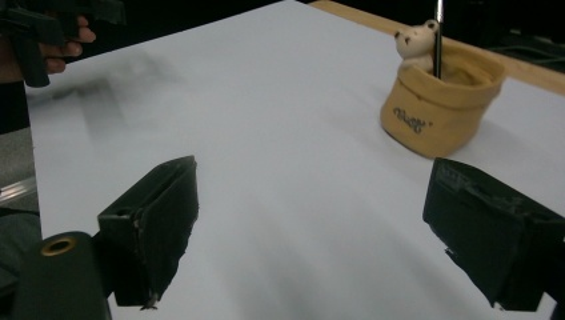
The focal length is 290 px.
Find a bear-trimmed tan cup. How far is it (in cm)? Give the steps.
Location: (435, 108)
Endpoints: (414, 151), (465, 48)
Size in the image = √((465 − 414)² + (151 − 48)²) = 115 px
Physical size ≈ 9.9 cm
Depth = focal length × physical size / size in the image = 290 × 9.9 / 115 = 25.0 cm
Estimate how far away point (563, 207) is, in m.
0.220
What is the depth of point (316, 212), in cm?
23.3
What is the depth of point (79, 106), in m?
0.374
